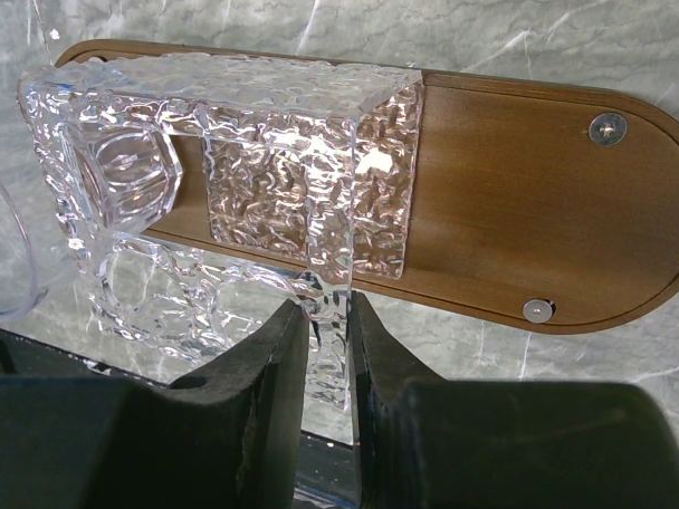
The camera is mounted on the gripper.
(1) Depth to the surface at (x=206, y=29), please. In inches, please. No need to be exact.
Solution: I'd say 8 in.
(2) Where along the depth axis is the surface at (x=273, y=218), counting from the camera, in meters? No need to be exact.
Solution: Roughly 0.21 m.
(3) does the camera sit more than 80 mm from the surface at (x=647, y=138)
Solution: Yes
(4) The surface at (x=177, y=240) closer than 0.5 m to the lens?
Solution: Yes
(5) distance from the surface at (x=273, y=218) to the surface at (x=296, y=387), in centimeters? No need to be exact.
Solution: About 12 cm apart.
